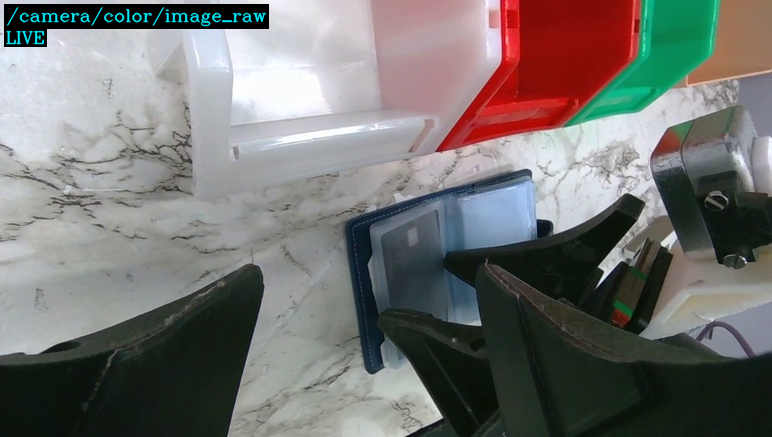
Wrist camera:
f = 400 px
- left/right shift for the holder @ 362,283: Left by 9 mm.
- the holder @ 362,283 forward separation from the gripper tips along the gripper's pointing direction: 42 mm.
